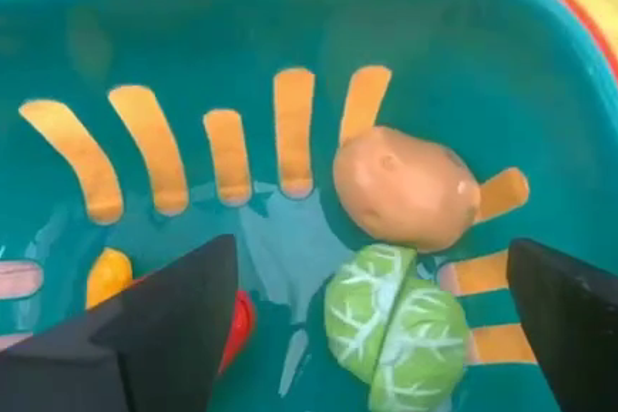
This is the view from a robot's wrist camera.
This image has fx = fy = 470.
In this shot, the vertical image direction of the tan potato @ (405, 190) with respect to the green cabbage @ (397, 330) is up.
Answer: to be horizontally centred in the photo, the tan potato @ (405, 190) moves left.
